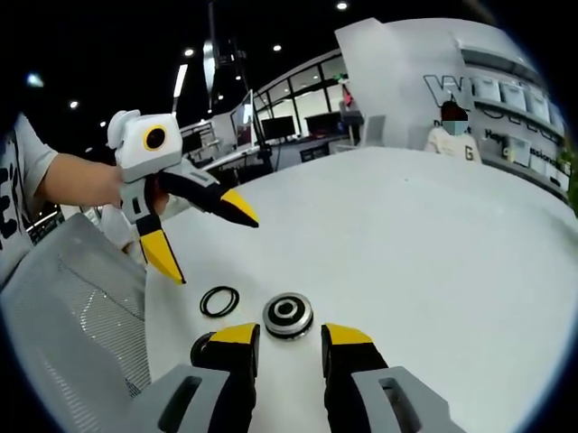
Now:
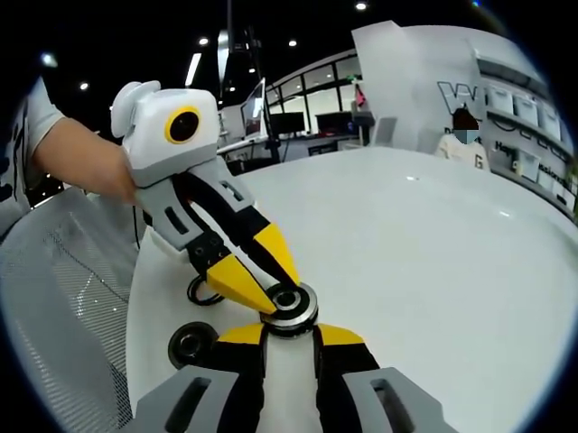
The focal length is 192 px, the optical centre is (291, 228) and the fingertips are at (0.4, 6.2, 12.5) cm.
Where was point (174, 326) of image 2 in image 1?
[193, 338]
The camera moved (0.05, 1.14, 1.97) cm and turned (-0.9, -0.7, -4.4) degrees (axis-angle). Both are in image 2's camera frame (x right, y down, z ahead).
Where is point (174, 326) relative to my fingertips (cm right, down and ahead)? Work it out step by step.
Same point in image 1: (193, 338)
Lens distortion: too large to triangulate
Estimated depth ~ 13.1 cm
Right of the camera ~ -10.3 cm
Down from the camera ~ 8.6 cm
From the fingertips = (right, down, depth) - fingertips = (-10.3, 8.6, 13.1) - (0.4, 6.2, 12.5) = (-10.7, 2.4, 0.6) cm
Between the fingers? no
